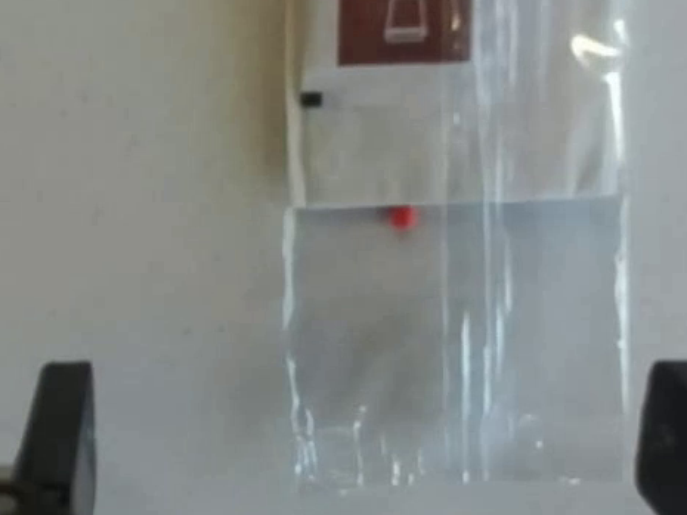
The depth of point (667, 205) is 193 millimetres.
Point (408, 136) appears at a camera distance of 181 millimetres.
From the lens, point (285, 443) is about 193 millimetres away.
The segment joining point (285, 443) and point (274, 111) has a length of 59 millimetres.
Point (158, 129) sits 178 millimetres from the camera.
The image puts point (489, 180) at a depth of 187 millimetres.
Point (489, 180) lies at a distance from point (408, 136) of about 16 millimetres.
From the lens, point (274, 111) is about 180 millimetres away.
